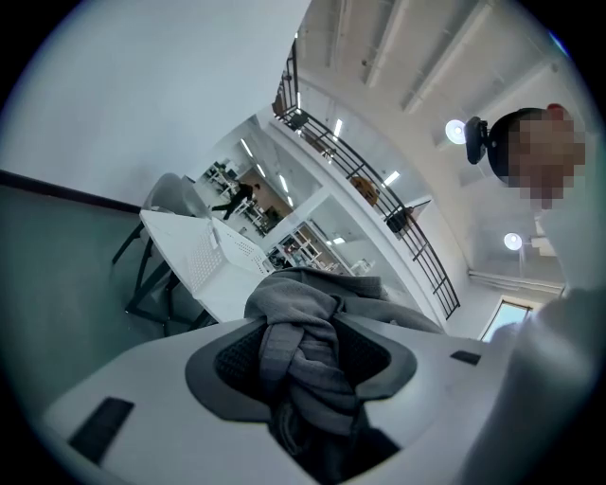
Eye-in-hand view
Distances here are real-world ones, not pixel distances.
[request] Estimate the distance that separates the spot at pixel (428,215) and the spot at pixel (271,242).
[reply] Around 442 cm.
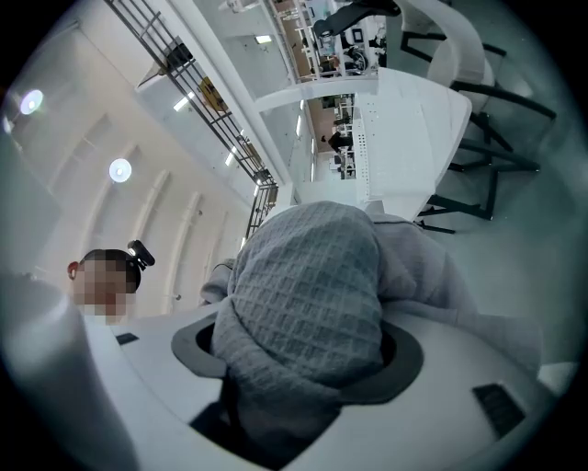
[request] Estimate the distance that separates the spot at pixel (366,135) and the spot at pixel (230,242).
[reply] Around 738 cm.
